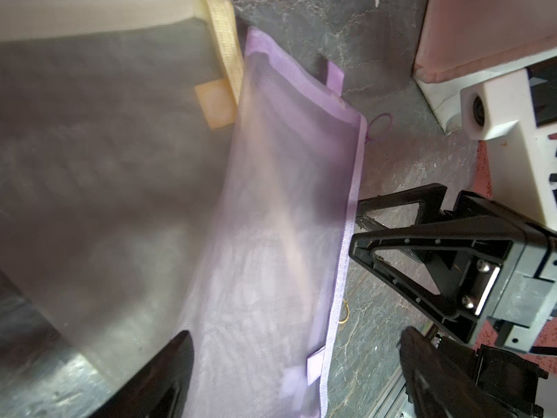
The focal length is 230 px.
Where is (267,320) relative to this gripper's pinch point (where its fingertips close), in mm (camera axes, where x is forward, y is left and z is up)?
(69, 15, -22)

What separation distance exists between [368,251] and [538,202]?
103 mm

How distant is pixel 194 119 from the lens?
0.391 ft

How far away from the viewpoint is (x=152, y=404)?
0.073 metres

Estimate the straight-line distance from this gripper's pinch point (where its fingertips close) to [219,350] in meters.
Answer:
0.073

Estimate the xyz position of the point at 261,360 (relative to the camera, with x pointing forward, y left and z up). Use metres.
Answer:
(0.166, 0.011, -0.099)

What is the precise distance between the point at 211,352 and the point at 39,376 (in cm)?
7.1

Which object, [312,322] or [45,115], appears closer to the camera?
[45,115]

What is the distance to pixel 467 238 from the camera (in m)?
0.113

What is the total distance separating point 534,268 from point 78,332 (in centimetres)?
20.8

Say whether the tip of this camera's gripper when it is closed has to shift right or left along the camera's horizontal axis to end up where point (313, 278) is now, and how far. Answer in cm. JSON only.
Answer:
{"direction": "right", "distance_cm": 2.1}

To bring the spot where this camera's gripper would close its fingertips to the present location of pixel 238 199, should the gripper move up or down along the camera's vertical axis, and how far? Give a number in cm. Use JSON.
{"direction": "up", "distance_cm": 5.5}

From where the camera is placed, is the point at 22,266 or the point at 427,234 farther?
the point at 427,234

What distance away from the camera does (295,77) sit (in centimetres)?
15.1

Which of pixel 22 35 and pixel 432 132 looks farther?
pixel 432 132

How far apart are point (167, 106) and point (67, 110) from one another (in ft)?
0.112

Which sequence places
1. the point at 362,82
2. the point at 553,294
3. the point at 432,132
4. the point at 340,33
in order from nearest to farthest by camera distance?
the point at 553,294 → the point at 340,33 → the point at 362,82 → the point at 432,132

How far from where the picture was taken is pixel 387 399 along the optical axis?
1.085 feet

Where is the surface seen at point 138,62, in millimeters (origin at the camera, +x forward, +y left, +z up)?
(103, 58, 58)

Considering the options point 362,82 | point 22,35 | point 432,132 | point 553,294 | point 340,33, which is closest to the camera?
point 22,35

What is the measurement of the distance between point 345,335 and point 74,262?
0.228 m

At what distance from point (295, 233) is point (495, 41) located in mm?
267

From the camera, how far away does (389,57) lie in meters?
0.225

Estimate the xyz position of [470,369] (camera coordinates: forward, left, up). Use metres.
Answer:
(0.345, -0.303, -0.236)

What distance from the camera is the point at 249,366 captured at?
0.161 metres

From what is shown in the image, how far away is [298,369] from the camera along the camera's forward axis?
193 millimetres

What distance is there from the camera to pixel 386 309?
0.291 m
